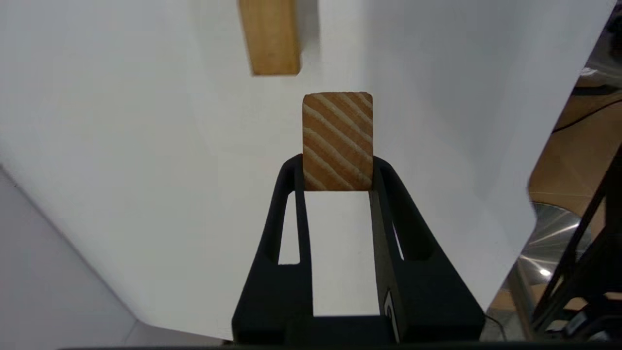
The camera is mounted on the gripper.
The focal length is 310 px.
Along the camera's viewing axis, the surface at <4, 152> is 14.2 inches out.
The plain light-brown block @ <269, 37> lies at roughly 6.9 inches from the camera.
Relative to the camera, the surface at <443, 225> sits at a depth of 11.9 inches.
